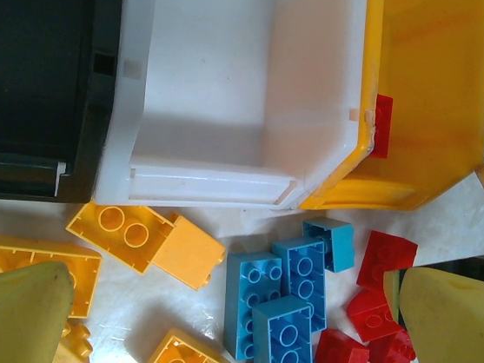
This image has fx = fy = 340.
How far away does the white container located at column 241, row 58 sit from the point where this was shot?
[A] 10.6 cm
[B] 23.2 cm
B
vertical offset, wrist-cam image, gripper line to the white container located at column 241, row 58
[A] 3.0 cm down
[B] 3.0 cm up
B
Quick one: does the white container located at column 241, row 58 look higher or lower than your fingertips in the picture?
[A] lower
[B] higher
B
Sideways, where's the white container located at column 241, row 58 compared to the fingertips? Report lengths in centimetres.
0.3 cm to the right.
